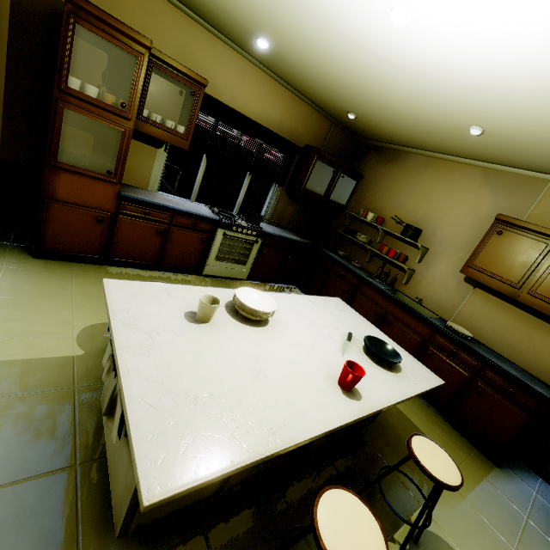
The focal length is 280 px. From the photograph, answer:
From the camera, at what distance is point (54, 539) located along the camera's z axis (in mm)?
1129

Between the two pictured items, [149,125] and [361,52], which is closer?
[361,52]

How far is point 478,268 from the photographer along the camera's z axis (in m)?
3.13

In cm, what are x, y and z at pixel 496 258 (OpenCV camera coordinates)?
(243, -18, 302)

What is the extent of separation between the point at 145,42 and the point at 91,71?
0.73 metres

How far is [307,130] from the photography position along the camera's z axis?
4.39 m

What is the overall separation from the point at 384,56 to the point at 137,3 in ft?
8.12

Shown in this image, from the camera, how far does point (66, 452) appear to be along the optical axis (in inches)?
55.5

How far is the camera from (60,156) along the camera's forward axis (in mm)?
2539

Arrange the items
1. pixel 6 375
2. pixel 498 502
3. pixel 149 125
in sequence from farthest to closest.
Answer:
pixel 149 125 → pixel 498 502 → pixel 6 375

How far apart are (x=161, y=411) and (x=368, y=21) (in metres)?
2.63

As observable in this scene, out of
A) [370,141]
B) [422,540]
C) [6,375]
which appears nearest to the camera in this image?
[6,375]

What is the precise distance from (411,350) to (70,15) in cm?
453

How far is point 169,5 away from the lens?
2.84 metres

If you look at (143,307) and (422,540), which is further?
(422,540)

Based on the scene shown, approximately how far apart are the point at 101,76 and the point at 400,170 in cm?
405

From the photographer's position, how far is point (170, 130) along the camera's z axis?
117 inches

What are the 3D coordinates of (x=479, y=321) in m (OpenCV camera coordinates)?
(2.52, 0.58, 3.38)

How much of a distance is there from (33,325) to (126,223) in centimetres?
137

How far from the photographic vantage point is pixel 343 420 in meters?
1.25

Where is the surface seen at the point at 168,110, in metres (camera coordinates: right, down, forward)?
(-1.22, -1.88, 3.15)

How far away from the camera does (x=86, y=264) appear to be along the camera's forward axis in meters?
3.01

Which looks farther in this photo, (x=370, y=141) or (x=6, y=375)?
(x=370, y=141)
